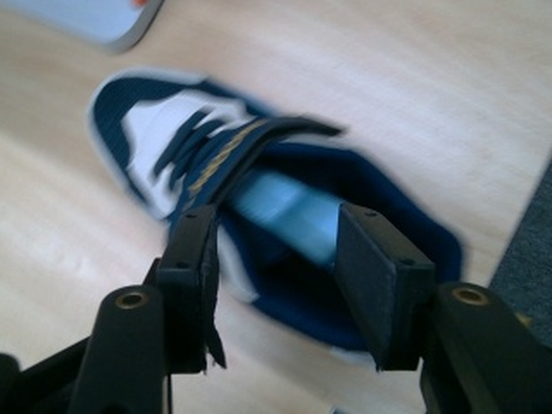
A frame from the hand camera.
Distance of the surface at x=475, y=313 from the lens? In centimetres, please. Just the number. 6.7
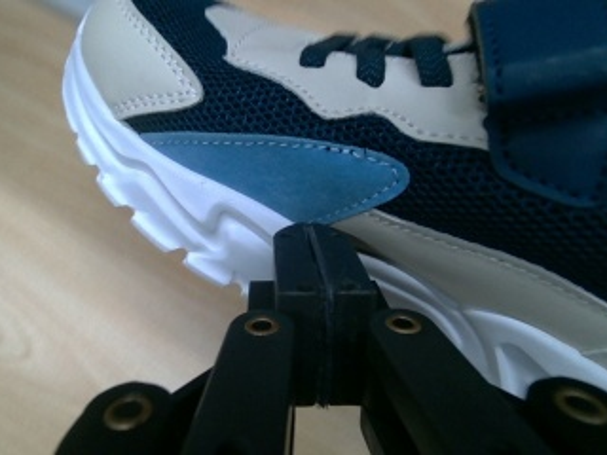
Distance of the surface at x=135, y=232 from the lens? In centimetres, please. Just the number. 17.5
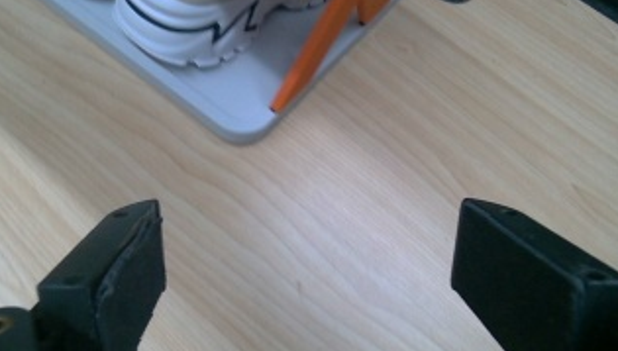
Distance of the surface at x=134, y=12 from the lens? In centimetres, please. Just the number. 25.3
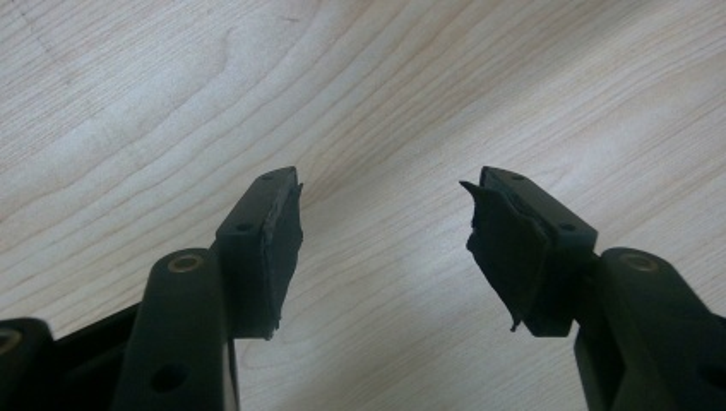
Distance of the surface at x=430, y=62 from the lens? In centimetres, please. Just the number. 16.8
